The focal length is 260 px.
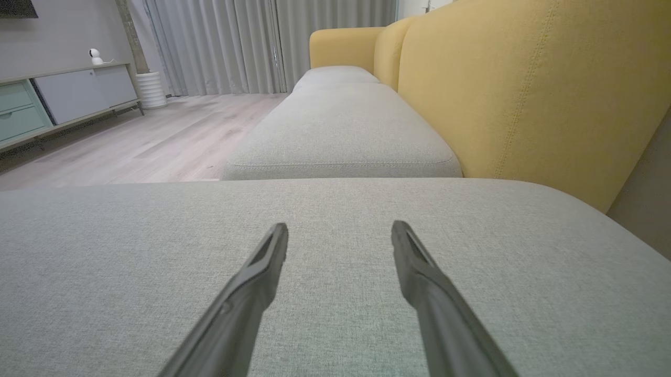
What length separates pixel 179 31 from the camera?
3.079m

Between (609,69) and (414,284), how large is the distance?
56.8cm

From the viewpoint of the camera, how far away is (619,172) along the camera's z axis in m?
0.475

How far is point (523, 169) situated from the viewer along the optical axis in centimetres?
48.9

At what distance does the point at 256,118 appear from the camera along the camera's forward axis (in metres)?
2.275

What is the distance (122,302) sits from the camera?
0.197 metres

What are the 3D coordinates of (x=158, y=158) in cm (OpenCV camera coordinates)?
(-106.4, -30.7, 153.0)

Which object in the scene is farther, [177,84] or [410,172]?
[177,84]

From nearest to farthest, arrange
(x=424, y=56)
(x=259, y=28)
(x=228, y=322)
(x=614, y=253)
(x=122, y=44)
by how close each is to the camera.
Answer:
1. (x=228, y=322)
2. (x=614, y=253)
3. (x=424, y=56)
4. (x=122, y=44)
5. (x=259, y=28)

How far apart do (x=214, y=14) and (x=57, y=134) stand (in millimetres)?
2137

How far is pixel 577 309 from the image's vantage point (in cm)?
19.0

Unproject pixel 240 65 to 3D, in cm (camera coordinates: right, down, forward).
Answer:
(-121.9, -183.9, 326.3)

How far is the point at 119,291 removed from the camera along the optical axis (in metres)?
0.206

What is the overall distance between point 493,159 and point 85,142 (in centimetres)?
260.7

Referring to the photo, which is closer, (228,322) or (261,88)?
(228,322)

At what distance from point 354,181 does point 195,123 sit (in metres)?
2.264

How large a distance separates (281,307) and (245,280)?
12.7 cm

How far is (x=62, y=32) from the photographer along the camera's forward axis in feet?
6.366

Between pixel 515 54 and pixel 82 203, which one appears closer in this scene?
pixel 82 203

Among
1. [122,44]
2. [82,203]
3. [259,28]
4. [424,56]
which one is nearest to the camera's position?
[82,203]

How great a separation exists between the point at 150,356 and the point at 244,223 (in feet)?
0.470

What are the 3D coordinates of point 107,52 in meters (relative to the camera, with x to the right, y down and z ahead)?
(-2.203, -1.514, 2.371)

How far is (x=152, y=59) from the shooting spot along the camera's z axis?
3.047 metres
